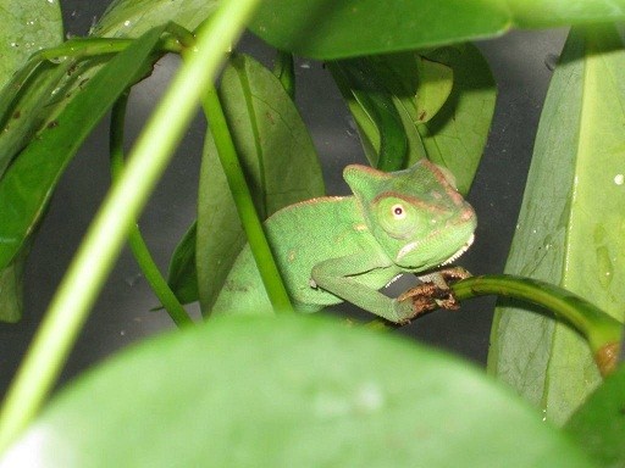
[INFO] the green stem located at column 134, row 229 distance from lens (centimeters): 30.6
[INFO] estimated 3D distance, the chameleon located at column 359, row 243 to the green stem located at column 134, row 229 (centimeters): 5.9
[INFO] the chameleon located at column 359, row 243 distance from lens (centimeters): 32.5
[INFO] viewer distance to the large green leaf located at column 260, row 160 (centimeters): 32.5
